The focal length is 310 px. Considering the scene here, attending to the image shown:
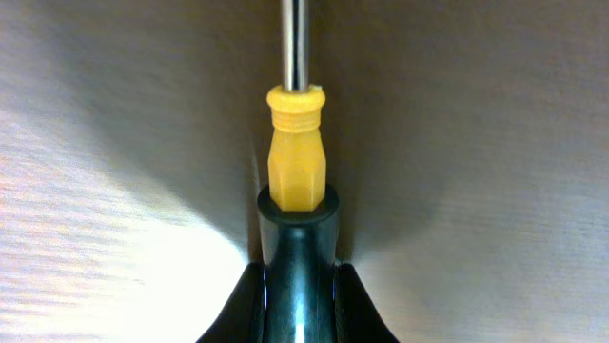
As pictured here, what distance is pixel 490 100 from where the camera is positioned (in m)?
0.066

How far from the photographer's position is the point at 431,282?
0.349 ft

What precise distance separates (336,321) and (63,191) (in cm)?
7.7

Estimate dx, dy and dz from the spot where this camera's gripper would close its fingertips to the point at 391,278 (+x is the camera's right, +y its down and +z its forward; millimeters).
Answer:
(30, 2, 9)

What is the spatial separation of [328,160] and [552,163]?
0.057 m

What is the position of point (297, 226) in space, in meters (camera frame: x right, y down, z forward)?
(-0.002, 0.011, 0.065)

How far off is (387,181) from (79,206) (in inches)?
3.12

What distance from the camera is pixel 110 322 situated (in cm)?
11.2

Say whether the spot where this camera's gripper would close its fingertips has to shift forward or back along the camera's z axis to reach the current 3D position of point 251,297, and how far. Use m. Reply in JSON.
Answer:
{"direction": "back", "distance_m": 0.025}

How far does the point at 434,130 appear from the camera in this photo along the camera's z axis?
0.070m

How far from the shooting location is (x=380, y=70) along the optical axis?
2.41 inches

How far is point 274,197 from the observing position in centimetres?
6.8

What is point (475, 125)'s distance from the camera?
0.229 ft

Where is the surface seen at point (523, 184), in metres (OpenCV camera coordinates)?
(0.058, 0.003, 0.081)

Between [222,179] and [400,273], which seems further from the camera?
[400,273]

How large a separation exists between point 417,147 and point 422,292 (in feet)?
0.210

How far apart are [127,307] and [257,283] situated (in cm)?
6.1

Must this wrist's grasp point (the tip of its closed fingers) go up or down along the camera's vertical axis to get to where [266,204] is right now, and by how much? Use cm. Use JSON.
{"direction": "up", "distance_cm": 2.6}

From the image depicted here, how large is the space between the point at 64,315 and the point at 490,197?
5.71 inches

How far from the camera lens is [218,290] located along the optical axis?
103 mm

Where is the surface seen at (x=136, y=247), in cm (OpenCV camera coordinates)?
(-4.9, 2.2, 8.9)

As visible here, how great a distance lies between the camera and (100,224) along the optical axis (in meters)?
0.083

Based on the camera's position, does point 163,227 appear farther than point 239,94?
Yes

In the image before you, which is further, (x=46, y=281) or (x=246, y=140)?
(x=46, y=281)

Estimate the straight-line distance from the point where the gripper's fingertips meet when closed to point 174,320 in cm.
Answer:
5.6
